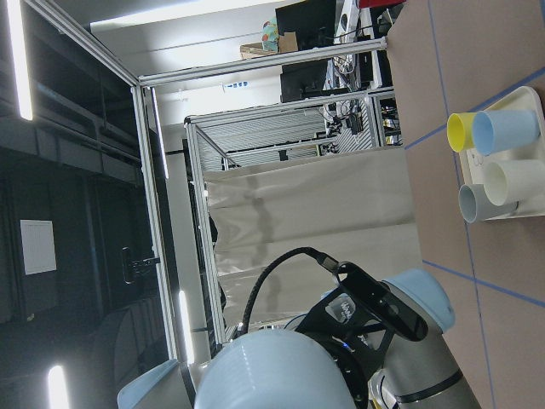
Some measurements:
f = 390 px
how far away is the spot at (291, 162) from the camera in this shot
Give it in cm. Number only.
196.1
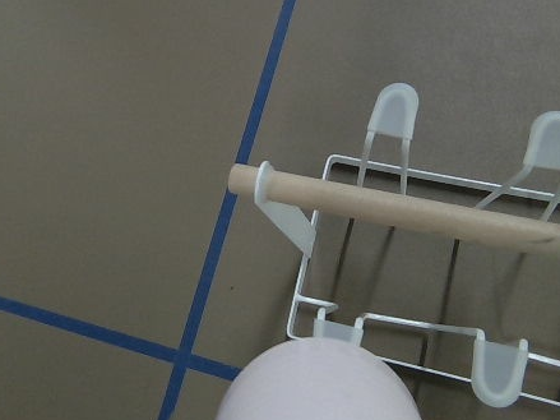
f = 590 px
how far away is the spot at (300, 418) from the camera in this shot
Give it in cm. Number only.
14.8
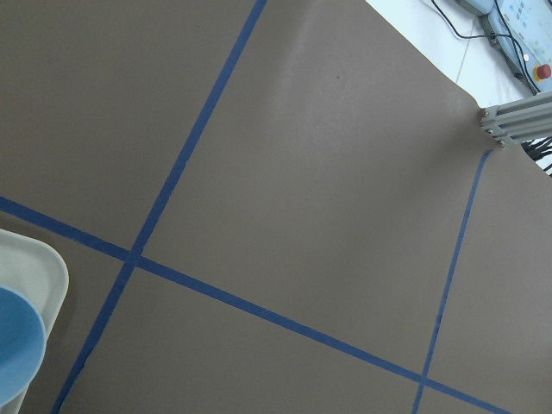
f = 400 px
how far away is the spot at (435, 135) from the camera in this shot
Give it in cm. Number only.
55.4
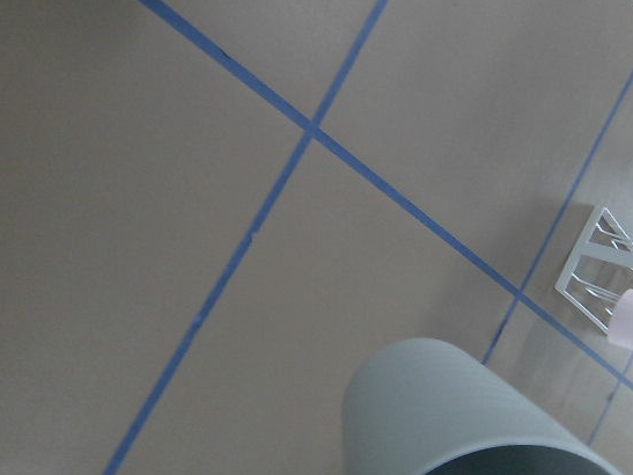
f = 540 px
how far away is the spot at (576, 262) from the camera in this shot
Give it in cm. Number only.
82.7
